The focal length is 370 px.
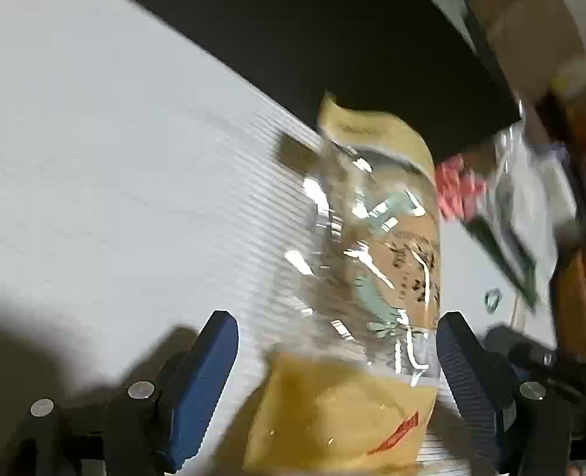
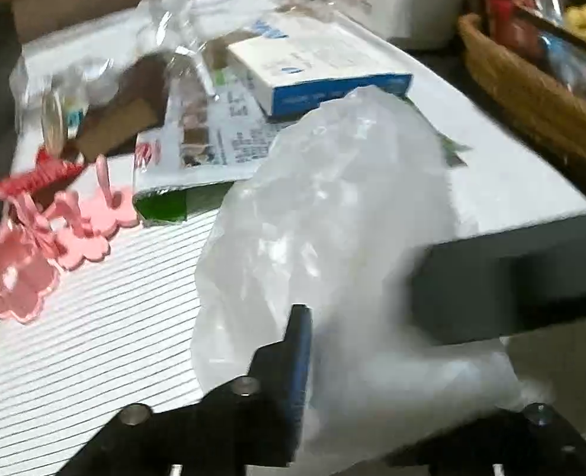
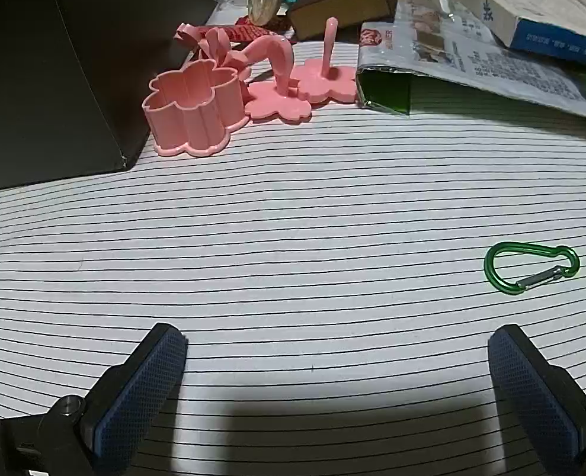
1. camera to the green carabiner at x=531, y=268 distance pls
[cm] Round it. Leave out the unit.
12
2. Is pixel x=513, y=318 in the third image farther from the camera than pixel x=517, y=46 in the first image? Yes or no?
no
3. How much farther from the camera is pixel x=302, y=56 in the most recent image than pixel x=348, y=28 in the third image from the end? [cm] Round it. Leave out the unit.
6
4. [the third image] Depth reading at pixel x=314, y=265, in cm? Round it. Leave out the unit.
13
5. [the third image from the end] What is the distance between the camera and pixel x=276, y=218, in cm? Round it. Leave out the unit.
17
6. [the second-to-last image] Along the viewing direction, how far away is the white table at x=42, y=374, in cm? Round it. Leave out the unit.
15
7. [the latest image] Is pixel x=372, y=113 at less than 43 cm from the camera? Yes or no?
yes
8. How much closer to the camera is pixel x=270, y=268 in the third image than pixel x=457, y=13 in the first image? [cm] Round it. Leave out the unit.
16
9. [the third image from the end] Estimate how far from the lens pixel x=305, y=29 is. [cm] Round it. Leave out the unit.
16
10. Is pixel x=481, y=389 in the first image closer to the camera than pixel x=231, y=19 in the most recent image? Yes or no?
yes
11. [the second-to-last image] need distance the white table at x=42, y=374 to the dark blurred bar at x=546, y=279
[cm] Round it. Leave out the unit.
22
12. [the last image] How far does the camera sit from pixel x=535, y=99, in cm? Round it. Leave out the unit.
15
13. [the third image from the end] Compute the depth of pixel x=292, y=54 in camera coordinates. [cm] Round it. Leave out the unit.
17
